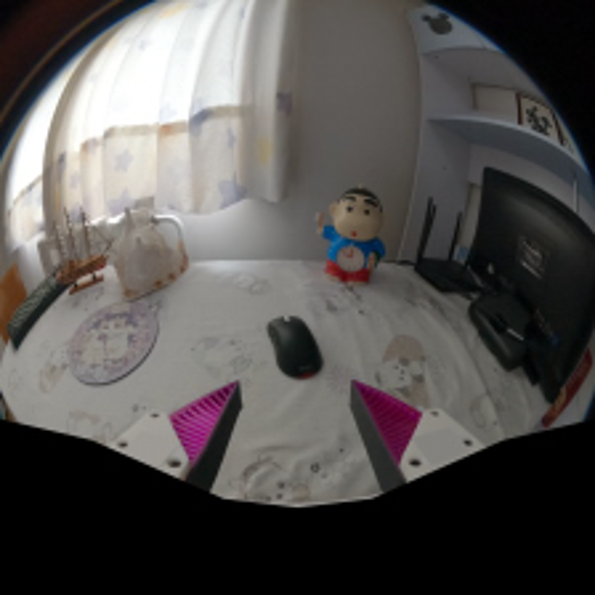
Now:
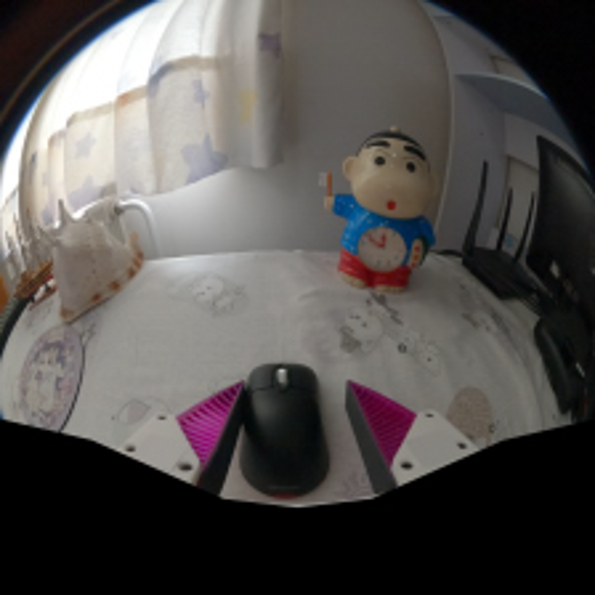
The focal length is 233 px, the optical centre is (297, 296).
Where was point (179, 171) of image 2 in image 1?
[215, 199]
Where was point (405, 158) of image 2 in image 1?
[363, 207]
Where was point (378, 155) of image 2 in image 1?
[349, 205]
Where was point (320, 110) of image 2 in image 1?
[316, 157]
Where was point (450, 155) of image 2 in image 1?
[414, 188]
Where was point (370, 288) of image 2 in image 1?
[344, 282]
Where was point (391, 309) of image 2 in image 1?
[356, 294]
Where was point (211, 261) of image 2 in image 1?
[242, 265]
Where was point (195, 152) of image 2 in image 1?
[226, 186]
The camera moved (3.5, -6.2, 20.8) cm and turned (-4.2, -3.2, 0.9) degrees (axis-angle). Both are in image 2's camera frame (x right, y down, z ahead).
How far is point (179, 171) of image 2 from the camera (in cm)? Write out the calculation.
In image 1: (215, 199)
Lens distortion: too large to triangulate
Depth ≈ 37.5 cm
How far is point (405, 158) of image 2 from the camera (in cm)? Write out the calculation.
In image 1: (363, 207)
Lens distortion: too large to triangulate
Depth ≈ 20.2 cm
